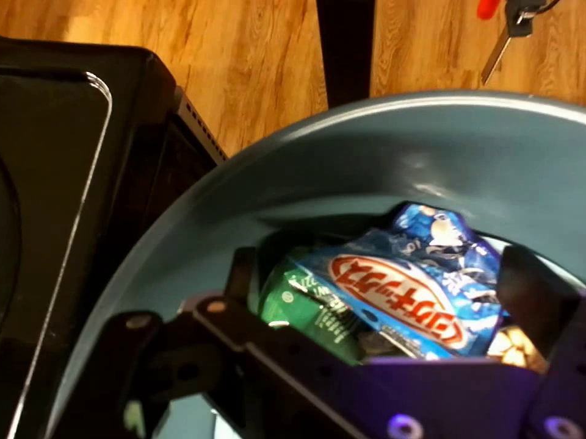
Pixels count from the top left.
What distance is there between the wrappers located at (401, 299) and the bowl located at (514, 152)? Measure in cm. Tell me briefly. Best guess: 8.4 centimetres.
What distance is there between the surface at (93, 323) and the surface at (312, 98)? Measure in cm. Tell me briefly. Best guess: 119.7 centimetres.
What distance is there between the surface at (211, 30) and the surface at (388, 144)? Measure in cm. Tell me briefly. Best guess: 136.6 centimetres.
